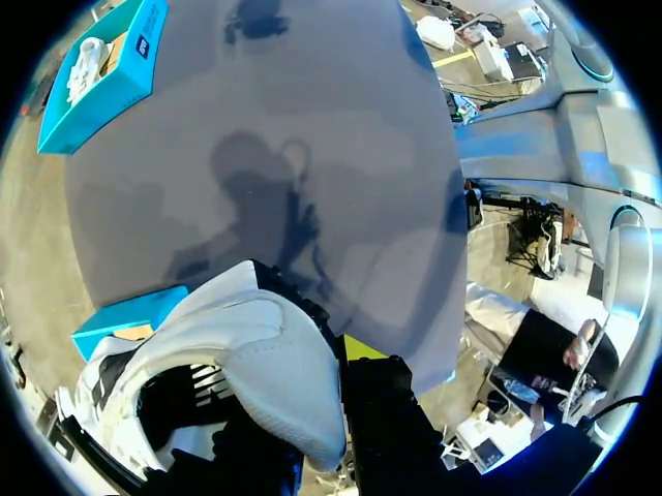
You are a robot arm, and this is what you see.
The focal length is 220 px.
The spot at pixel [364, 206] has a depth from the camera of 40 centimetres.
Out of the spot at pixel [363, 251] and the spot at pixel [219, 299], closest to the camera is the spot at pixel [219, 299].
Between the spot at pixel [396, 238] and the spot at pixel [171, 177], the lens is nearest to the spot at pixel [171, 177].
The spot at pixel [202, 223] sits 33 centimetres from the camera.
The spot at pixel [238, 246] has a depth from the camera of 36 centimetres.
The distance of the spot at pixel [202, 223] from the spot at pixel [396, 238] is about 37 centimetres.
